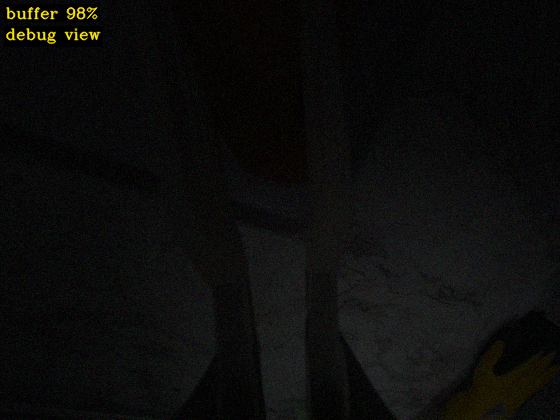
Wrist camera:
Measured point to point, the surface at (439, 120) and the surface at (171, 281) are 215 millimeters apart.
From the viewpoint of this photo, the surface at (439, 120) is 158 millimeters away.
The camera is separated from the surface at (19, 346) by 171 millimeters.
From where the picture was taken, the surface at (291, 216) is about 163 millimeters away.
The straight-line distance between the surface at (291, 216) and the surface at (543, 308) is 324 millimeters.
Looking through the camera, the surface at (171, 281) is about 171 millimeters away.
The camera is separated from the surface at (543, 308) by 259 millimeters.
